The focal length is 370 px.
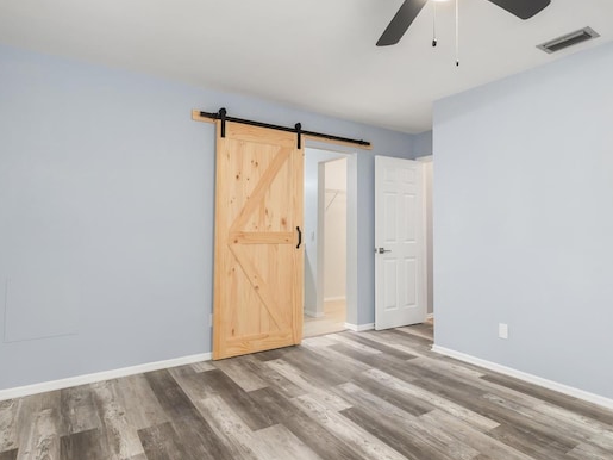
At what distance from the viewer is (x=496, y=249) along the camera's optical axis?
3.25m

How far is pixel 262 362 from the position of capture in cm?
343

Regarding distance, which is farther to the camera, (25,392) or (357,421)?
(25,392)

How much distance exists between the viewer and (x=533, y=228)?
117 inches

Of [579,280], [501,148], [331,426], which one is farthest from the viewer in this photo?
[501,148]

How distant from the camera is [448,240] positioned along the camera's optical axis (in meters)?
3.69

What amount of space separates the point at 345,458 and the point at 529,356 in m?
1.93

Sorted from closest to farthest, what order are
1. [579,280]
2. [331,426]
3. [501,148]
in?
[331,426] → [579,280] → [501,148]

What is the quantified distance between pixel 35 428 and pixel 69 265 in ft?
3.76

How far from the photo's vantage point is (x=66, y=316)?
2.91 meters

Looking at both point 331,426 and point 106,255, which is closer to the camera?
point 331,426

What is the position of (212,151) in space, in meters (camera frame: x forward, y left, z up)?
(3.60, 0.90, 0.75)

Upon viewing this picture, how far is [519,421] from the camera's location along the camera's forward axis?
2303 mm

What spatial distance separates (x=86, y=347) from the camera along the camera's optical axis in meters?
2.98

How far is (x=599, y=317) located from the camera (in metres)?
2.58

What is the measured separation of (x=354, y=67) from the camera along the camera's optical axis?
3.08 metres

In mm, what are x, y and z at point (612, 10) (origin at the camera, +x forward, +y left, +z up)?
(2226, -1867, 1338)

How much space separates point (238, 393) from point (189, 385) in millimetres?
436

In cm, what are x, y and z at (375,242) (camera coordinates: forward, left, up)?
(457, -86, -15)

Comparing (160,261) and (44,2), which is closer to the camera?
(44,2)

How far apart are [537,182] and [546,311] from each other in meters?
1.03

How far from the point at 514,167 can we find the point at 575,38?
39.2 inches

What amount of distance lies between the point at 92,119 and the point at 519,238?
3653mm
